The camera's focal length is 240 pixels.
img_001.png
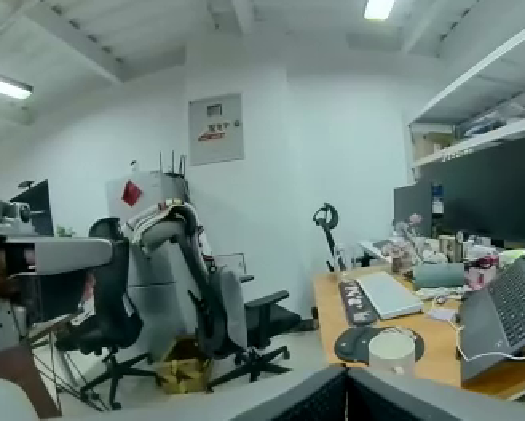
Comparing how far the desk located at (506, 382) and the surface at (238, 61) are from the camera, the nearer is the desk located at (506, 382).
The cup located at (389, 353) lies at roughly 1.0 feet from the camera.
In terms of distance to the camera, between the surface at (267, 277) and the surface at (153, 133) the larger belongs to the surface at (153, 133).
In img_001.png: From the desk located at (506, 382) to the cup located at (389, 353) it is 0.8 feet.
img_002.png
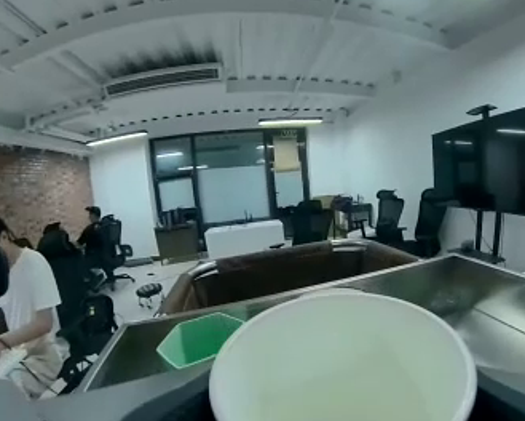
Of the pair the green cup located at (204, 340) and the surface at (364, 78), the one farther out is the surface at (364, 78).
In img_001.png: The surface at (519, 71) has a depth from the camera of 2.7 feet.
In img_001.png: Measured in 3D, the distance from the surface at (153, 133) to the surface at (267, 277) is 5.9 feet.
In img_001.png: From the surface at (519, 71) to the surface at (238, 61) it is 7.1 feet.
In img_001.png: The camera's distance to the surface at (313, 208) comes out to 7.0 feet.
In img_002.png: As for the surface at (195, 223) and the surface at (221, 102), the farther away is the surface at (195, 223).
